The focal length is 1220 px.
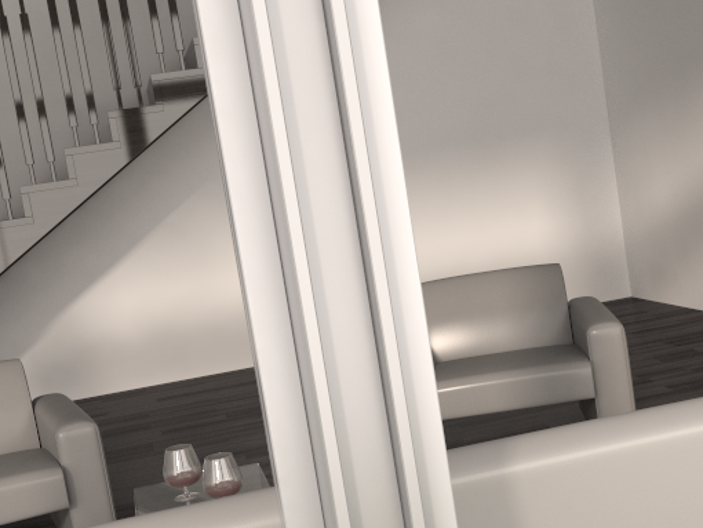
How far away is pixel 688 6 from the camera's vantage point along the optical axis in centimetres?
730

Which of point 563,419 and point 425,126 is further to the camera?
point 425,126

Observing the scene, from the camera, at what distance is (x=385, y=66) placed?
1.63 metres

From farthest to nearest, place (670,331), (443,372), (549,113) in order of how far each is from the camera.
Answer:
(549,113) → (670,331) → (443,372)

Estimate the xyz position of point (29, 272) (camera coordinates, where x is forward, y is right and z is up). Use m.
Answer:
(8.12, -2.08, -0.06)

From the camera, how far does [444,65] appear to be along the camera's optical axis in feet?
28.0

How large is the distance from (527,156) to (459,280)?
141 inches

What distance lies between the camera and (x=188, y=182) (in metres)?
8.27

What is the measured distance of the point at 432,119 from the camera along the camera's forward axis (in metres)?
8.55

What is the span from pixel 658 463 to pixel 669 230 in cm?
603

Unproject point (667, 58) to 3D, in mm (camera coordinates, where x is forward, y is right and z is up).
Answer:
(7689, 2011, 1307)

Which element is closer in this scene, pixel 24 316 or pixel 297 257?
pixel 297 257

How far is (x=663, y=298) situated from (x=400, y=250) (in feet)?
23.0

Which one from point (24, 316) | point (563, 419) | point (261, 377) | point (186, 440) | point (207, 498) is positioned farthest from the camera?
point (24, 316)

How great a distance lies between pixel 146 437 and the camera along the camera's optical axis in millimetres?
6551

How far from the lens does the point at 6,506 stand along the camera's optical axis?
4096 mm

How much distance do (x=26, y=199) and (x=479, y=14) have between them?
339cm

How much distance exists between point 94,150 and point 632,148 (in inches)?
144

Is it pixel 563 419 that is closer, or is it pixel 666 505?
pixel 666 505

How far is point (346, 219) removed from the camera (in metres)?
1.63

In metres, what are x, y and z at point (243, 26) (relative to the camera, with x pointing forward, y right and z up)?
(1.67, -0.14, 0.32)

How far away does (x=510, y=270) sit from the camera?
5.29 metres

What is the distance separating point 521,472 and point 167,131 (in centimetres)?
635
